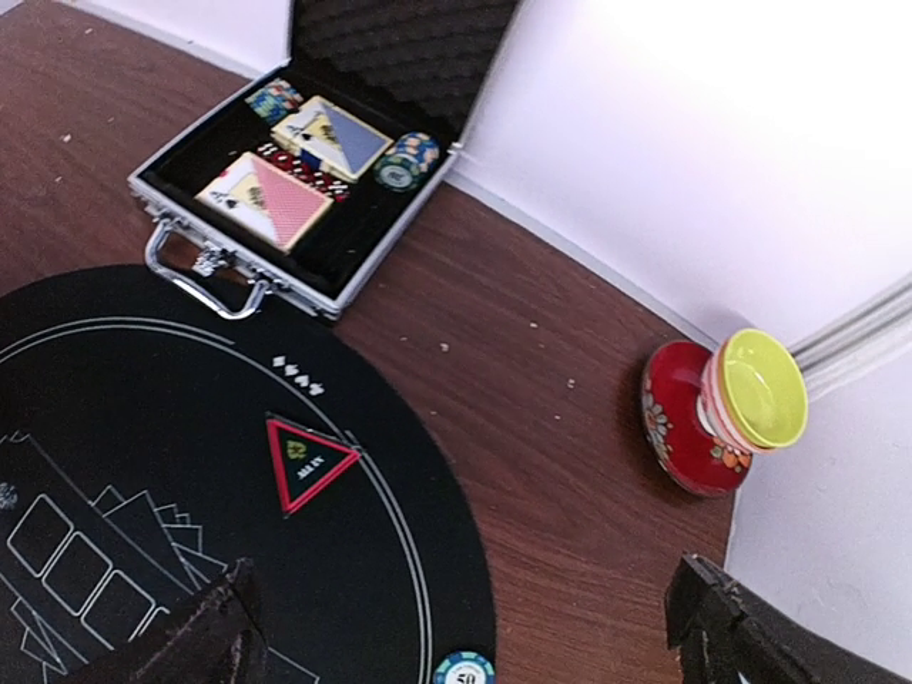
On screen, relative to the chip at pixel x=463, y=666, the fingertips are higher.
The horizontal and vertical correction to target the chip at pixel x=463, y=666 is 0.002m to the left and 0.209m down.
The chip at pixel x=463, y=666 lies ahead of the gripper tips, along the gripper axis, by 0.092m.
